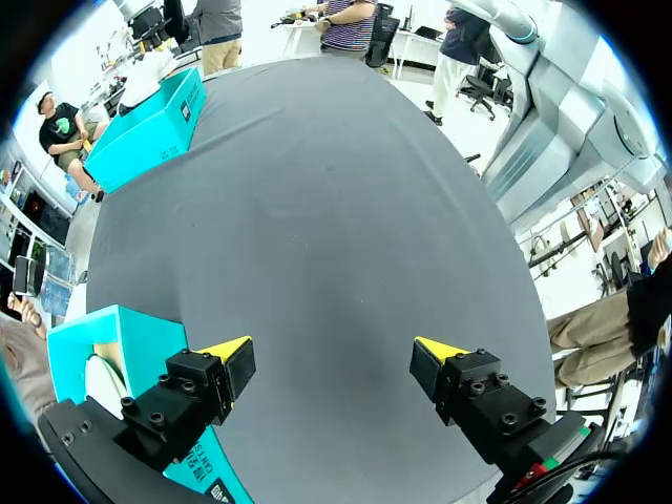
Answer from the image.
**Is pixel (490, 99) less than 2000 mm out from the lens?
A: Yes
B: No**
B

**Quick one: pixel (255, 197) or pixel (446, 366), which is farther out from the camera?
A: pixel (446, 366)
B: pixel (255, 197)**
B

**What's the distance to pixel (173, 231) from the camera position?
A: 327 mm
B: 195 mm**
A

